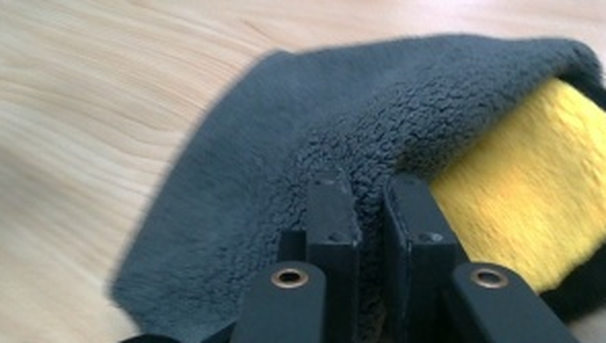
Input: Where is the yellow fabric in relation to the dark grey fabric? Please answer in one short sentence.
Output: The yellow fabric is next to the dark grey fabric and partly covered by it.
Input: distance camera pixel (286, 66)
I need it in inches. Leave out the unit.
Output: 7.1
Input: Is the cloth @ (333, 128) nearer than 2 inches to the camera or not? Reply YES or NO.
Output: NO
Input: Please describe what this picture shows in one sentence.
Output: The picture shows the black jaws of a gripper at a dark grey, fleecy cloth, with yellow fabric beside it, on a light wood-grain surface.
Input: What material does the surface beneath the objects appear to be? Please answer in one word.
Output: Wood
